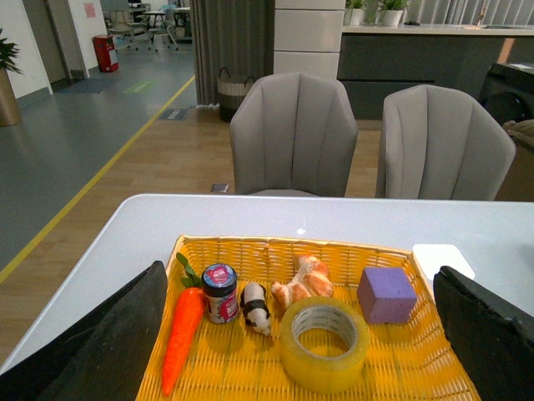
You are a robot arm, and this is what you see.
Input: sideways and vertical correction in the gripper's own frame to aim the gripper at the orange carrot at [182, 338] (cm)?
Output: left 12 centimeters, down 29 centimeters
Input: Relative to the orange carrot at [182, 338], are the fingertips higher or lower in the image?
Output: higher
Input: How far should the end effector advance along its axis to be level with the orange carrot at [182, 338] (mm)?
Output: 204 millimeters
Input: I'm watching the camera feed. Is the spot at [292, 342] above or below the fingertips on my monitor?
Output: below
